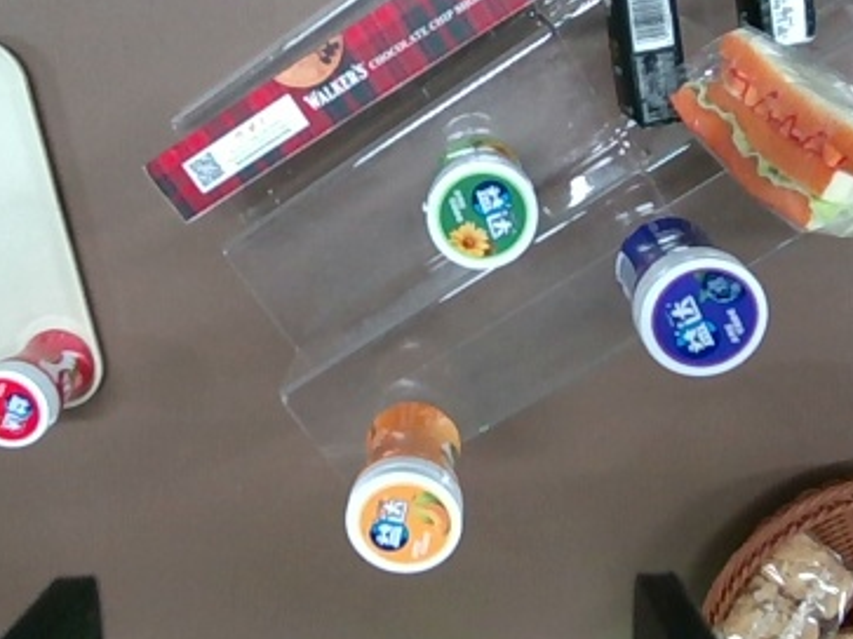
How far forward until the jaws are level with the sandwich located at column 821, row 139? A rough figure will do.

Approximately 0.21 metres.

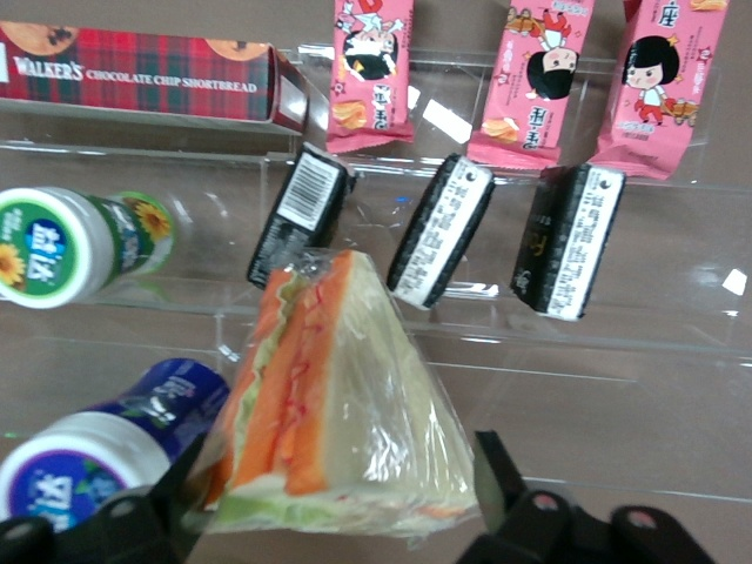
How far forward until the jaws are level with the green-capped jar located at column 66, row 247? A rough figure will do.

Approximately 0.05 metres.

